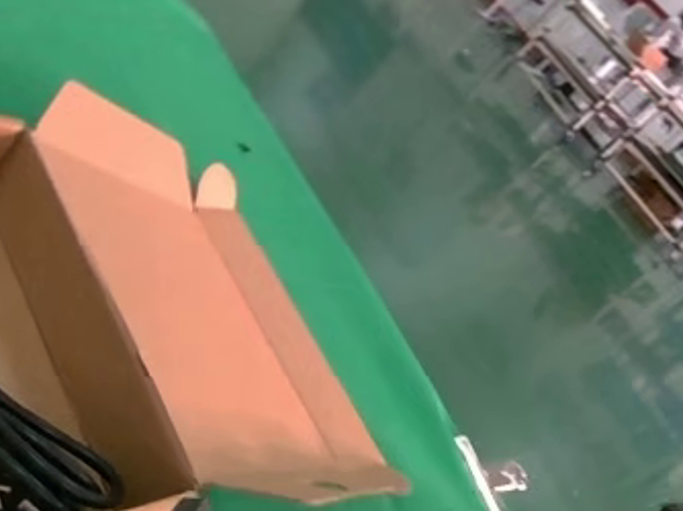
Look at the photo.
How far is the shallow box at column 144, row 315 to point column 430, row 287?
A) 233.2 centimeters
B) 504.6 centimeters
A)
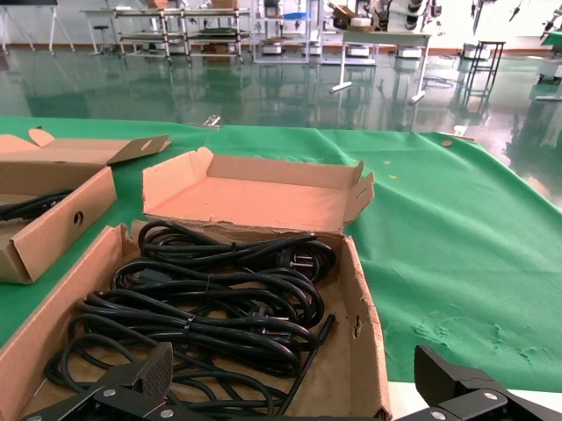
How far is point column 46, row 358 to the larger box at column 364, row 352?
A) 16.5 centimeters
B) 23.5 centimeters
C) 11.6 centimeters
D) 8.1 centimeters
B)
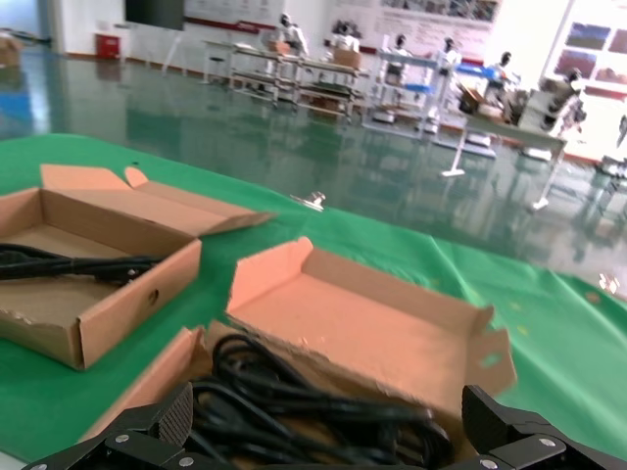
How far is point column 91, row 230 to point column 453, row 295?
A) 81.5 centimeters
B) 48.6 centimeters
B)
